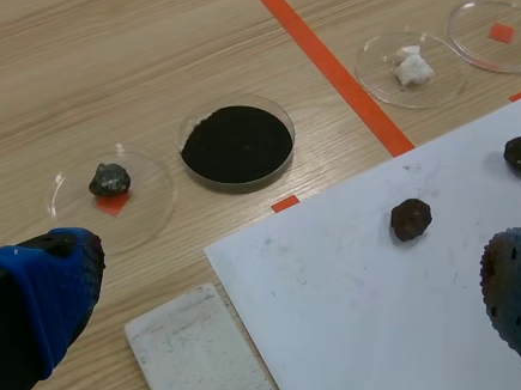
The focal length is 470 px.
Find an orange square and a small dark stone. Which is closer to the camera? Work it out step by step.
Orange square: pixel (501, 31), depth ~ 41.3 cm
Small dark stone: pixel (410, 217), depth ~ 30.9 cm
Comparison: 30.9 < 41.3
Closer: small dark stone
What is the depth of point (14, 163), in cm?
36.5
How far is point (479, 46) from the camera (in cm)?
40.6
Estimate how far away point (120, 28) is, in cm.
43.5
